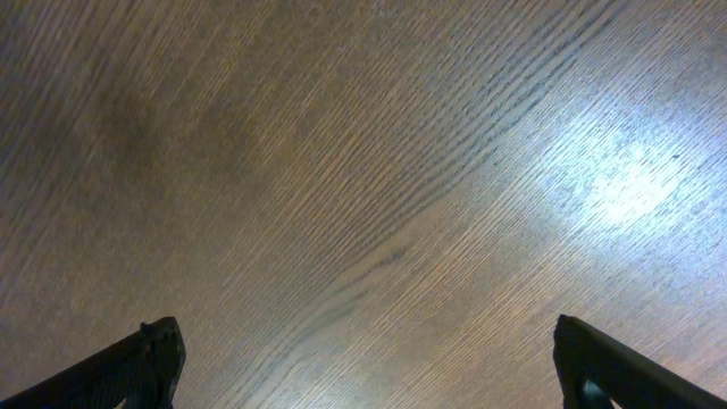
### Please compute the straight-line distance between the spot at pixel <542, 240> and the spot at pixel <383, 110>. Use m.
Straight line: 0.124 metres.

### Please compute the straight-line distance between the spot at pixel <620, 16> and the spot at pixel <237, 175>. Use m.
Straight line: 0.213 metres.

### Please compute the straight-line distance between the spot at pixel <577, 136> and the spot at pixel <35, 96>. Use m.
Straight line: 0.285 metres.

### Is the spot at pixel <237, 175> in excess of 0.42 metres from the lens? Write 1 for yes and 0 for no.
0

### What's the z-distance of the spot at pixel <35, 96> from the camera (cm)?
18.5 centimetres, roughly.

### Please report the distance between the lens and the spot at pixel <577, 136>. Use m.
Looks like 0.202 metres.

